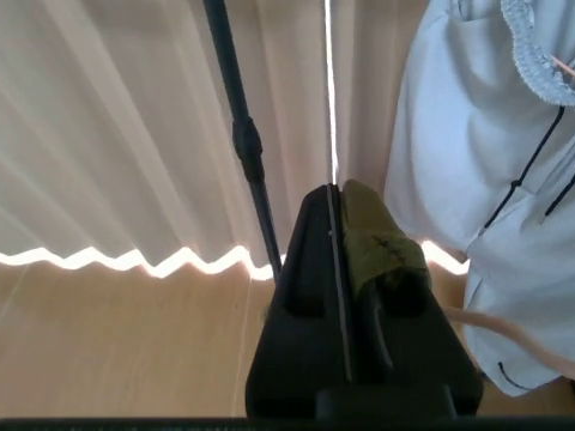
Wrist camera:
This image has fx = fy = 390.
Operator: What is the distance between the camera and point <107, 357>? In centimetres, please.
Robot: Approx. 120.4 cm.
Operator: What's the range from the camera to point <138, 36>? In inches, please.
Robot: Approx. 26.6 in.
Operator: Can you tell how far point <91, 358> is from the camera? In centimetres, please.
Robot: Approx. 121.1 cm.
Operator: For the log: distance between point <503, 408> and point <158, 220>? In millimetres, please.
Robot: Approx. 1056 mm.
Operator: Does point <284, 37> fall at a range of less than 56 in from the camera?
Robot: Yes.
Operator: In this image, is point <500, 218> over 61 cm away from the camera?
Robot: No.
